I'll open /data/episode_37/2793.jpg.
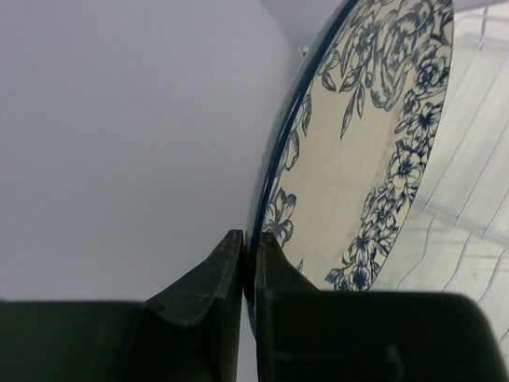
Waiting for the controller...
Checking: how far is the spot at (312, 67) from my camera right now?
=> It's 11.4 cm away.
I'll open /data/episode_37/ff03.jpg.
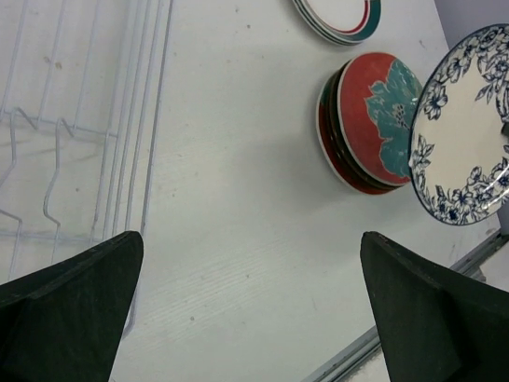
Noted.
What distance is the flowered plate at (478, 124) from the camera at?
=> That's 40.3 cm.
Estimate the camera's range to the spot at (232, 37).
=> Somewhere near 50.0 cm.
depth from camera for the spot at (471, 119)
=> That's 39.8 cm.
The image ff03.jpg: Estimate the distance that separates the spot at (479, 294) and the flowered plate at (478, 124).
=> About 39.5 cm, straight-line.
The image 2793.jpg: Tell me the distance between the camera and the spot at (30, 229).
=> 22.1 cm or so.
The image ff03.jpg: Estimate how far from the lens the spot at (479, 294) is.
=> 7.9 cm, roughly.
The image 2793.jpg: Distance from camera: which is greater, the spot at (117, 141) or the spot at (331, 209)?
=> My answer is the spot at (117, 141).
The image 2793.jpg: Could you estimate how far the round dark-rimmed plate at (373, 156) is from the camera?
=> About 23.1 cm from the camera.
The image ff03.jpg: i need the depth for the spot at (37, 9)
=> 38.0 cm, roughly.
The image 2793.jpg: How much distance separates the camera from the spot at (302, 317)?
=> Looks like 3.3 cm.
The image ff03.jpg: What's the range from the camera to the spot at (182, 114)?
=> It's roughly 44.7 cm from the lens.
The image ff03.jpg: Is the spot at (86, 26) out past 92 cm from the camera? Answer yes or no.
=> no
